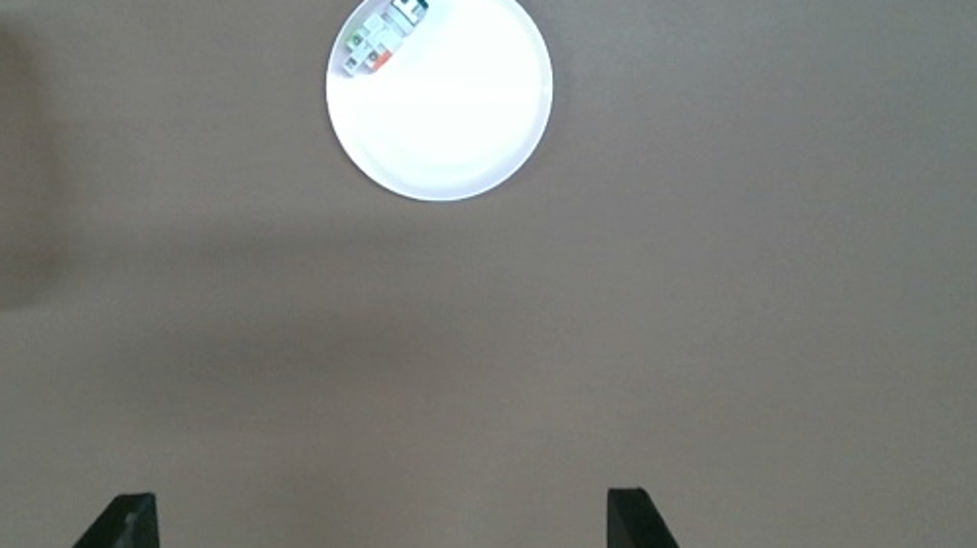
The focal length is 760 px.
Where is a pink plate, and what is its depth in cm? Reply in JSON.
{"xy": [468, 138], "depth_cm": 64.0}
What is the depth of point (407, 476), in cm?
69.0
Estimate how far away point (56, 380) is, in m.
0.68
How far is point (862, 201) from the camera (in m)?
0.65
